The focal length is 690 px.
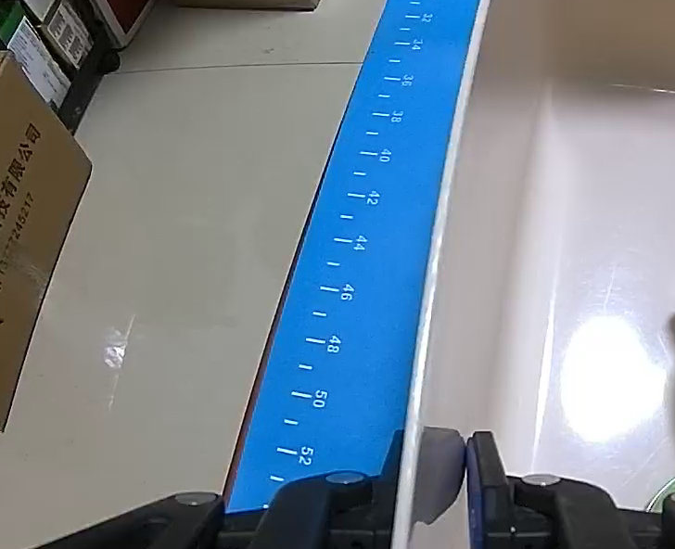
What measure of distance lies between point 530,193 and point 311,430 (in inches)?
4.38

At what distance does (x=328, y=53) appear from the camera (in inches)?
36.88

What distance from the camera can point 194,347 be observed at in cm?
77.1

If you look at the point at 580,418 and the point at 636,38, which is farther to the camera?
the point at 636,38

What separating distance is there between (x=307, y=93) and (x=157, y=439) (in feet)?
1.588

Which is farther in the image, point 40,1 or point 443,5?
point 40,1

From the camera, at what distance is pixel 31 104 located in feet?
2.552

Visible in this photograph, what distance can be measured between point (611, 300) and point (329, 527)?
6.35 inches

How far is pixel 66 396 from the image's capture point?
2.536 ft

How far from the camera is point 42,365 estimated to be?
2.618 ft

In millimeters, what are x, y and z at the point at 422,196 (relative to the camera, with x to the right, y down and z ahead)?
(31, -29, 254)

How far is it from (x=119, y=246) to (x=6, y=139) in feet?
0.661

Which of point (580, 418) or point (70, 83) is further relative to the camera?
point (70, 83)

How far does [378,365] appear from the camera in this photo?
23.0 cm

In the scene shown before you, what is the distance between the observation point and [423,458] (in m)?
0.098

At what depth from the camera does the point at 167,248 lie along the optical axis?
2.754 ft

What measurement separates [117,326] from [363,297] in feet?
2.056

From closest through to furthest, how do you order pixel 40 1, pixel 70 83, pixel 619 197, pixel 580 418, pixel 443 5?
1. pixel 580 418
2. pixel 619 197
3. pixel 443 5
4. pixel 40 1
5. pixel 70 83

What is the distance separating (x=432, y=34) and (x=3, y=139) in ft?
2.047

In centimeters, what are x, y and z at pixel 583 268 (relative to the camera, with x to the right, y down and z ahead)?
(8.5, -0.2, 22.8)

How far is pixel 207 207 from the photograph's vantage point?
2.807 ft

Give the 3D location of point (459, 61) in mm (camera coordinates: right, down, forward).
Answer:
(50, -91, 281)

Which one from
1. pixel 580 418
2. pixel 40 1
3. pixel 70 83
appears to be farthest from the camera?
pixel 70 83
